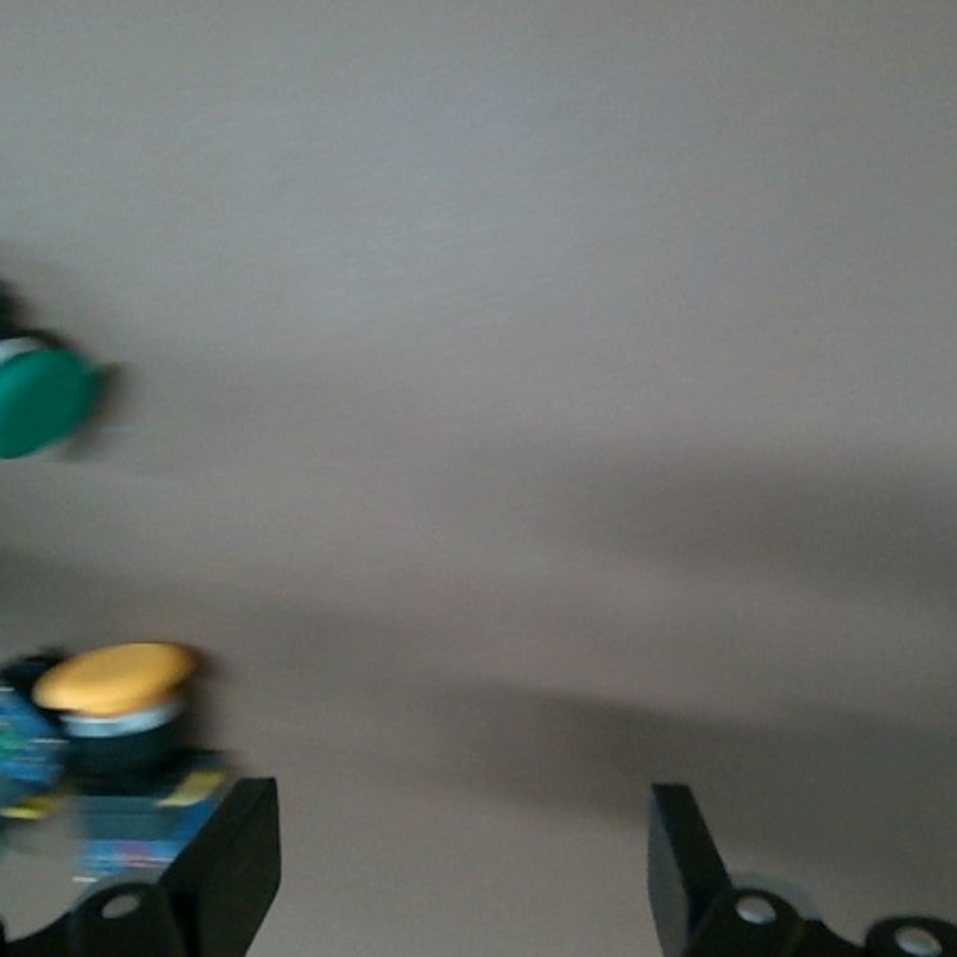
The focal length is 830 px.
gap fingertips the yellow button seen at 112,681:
14 centimetres.
